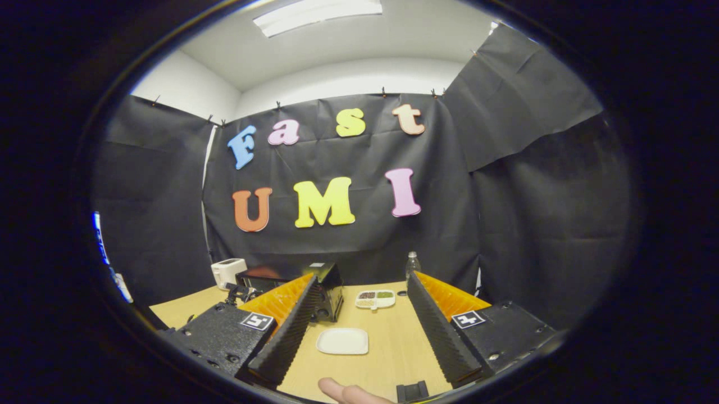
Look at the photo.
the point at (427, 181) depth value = 102.2 centimeters
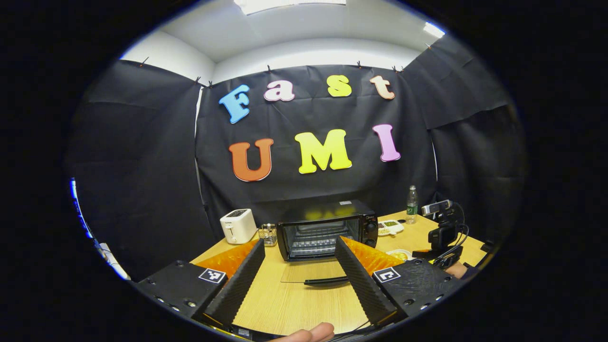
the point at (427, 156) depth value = 79.1 centimeters
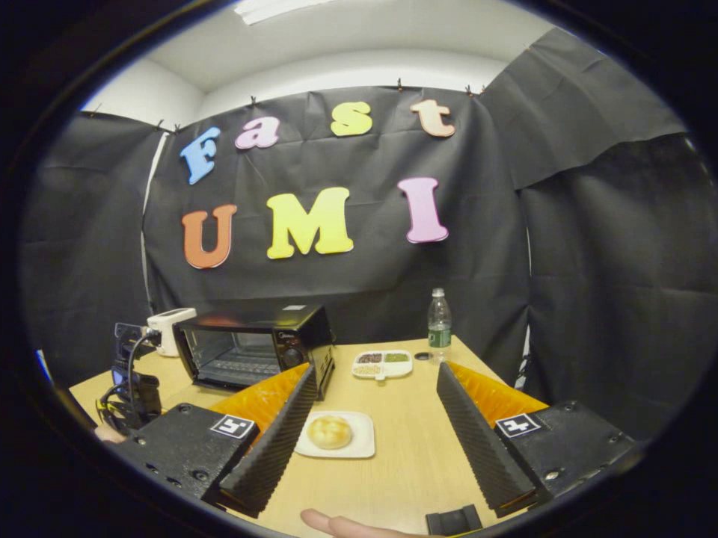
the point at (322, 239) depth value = 94.7 centimeters
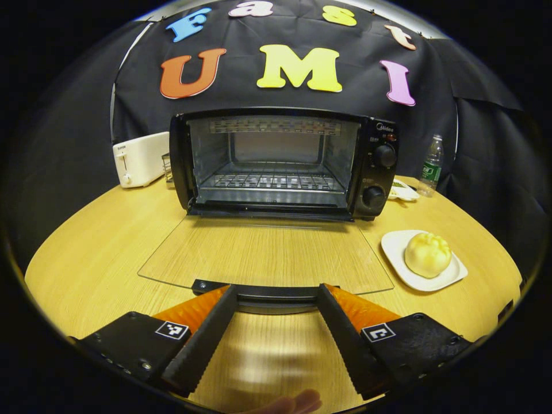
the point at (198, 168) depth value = 26.4 centimeters
